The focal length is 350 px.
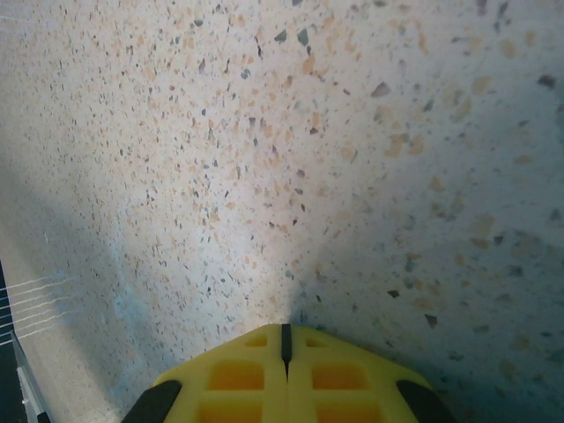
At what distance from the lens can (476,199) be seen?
0.188 ft

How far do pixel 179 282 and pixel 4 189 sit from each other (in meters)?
0.391

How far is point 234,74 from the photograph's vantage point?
9.2 centimetres

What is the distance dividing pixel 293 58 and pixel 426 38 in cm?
3.0

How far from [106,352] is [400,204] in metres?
0.232

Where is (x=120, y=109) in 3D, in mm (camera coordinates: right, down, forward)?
(-69, -45, 145)

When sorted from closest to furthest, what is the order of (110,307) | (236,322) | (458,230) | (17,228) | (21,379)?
(458,230) → (236,322) → (110,307) → (17,228) → (21,379)

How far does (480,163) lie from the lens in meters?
0.056

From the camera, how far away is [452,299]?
6.3 cm

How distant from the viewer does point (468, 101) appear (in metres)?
0.055

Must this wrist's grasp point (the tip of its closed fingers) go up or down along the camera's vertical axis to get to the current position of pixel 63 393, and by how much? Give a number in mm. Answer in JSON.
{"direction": "down", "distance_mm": 161}

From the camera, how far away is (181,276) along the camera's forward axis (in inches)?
5.29

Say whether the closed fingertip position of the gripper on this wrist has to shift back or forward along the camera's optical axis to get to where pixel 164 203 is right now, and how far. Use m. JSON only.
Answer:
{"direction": "forward", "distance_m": 0.040}

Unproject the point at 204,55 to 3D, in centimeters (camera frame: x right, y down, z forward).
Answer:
(-2.3, -4.6, 10.0)

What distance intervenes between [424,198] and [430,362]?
0.033 metres

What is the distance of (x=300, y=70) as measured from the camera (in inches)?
3.03

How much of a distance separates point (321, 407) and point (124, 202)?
136mm

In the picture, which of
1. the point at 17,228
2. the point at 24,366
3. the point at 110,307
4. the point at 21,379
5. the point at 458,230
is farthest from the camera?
the point at 21,379

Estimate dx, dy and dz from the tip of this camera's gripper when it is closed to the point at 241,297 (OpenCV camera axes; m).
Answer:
(-0.015, -0.009, 0.016)

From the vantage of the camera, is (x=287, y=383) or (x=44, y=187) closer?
(x=287, y=383)

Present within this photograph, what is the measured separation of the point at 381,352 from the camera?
76 millimetres

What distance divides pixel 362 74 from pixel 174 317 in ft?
0.399

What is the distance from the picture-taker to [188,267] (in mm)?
129

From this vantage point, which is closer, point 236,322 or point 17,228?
point 236,322

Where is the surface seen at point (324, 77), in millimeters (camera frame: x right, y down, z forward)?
(9, -29, 73)

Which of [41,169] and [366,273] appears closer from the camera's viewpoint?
[366,273]

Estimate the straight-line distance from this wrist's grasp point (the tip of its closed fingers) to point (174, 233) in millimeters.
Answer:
64
